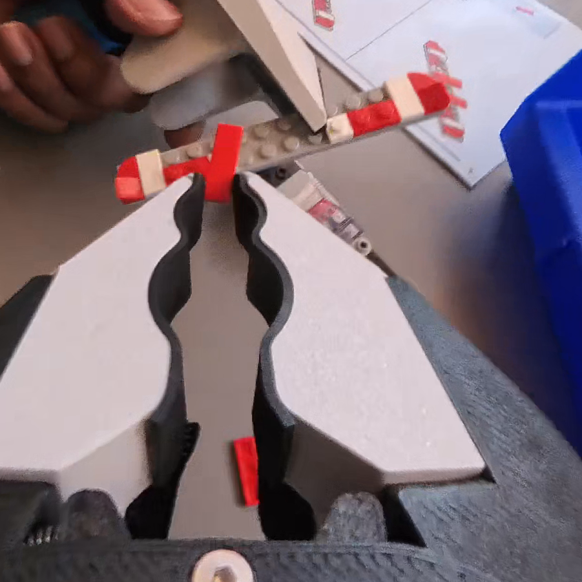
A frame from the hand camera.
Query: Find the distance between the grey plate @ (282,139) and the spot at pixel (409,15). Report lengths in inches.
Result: Just about 7.0 inches.
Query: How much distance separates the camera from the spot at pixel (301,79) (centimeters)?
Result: About 16.3 centimeters.
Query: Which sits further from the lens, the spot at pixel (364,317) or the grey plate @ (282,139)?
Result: That would be the grey plate @ (282,139).
